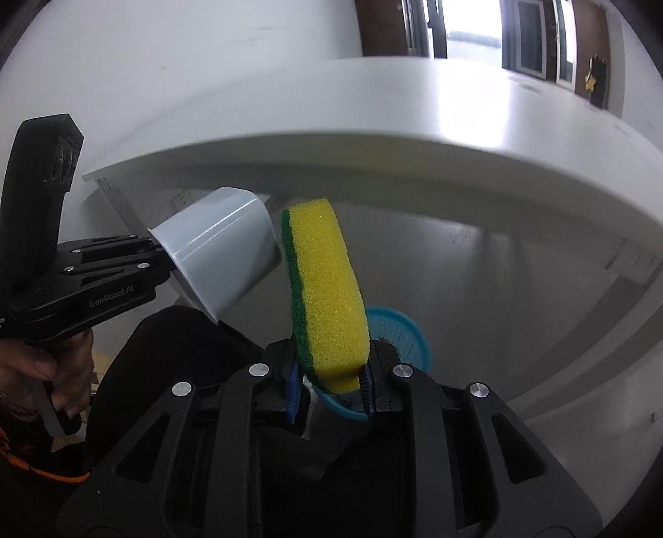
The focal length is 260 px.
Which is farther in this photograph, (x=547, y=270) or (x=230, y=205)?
(x=547, y=270)

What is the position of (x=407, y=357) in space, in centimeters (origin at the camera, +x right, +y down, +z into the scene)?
(20.1, 24.4, 60.2)

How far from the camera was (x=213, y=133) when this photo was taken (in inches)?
7.28

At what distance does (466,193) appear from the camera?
0.407 ft

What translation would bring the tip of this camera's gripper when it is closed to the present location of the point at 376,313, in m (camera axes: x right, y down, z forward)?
(0.110, 0.087, 0.471)

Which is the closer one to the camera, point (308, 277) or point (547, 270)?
point (308, 277)

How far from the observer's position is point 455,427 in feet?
0.204

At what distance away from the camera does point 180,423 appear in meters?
0.050

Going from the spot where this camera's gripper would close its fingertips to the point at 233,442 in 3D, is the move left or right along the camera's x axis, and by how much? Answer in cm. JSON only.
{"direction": "left", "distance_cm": 2.5}

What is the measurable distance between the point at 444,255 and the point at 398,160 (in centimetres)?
94.1

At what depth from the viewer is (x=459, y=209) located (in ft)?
0.451

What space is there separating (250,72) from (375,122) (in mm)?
1206

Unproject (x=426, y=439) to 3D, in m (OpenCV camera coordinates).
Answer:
(0.024, 0.044, 0.049)

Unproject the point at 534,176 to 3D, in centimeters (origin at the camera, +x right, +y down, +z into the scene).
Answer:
(10.5, -4.4, 9.3)

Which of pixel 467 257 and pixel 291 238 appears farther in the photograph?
pixel 467 257

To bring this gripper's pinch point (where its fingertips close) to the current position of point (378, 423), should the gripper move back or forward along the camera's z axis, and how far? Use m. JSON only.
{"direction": "back", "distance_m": 0.063}

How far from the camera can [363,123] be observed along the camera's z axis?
0.447ft

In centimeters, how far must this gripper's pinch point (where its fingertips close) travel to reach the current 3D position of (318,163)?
10.1

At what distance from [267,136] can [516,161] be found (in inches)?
5.92

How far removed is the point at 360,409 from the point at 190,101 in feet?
3.846

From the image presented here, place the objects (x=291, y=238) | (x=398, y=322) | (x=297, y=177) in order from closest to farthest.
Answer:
1. (x=291, y=238)
2. (x=297, y=177)
3. (x=398, y=322)

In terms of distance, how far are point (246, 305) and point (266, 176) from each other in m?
0.846

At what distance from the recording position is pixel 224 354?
0.970 feet

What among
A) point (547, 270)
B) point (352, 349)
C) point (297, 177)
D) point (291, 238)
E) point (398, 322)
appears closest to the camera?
point (352, 349)

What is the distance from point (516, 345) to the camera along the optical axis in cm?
65.2

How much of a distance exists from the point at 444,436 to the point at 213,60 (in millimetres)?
1219

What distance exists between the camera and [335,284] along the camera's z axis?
9.9 centimetres
